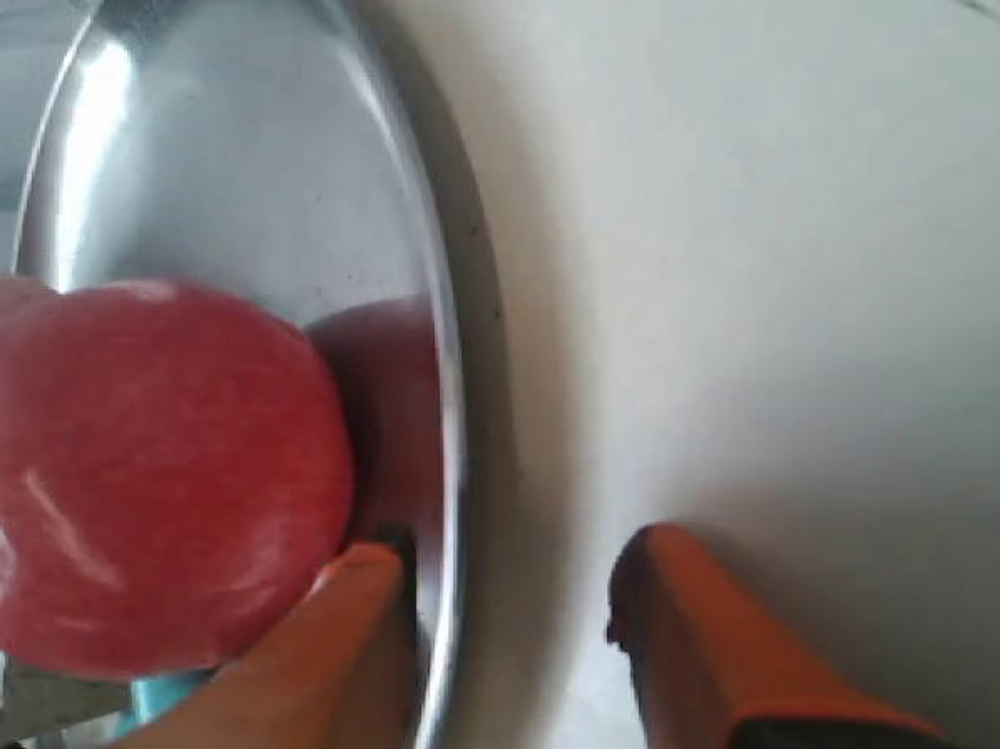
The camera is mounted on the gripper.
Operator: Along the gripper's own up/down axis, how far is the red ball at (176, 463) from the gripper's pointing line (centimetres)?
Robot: up by 0.9
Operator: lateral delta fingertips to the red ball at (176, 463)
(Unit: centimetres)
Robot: left by 5.8
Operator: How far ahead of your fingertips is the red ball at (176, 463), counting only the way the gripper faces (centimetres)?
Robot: 2.1
